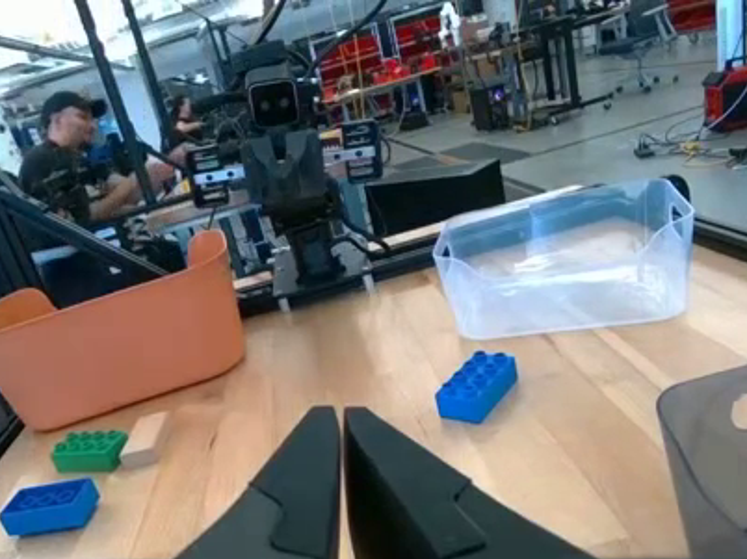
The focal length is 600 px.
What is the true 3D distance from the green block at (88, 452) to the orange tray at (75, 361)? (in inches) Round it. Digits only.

4

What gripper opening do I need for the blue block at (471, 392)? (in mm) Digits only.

34

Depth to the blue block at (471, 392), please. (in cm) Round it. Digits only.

41

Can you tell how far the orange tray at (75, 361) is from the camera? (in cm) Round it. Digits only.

56

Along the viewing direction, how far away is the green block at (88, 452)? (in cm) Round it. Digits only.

49

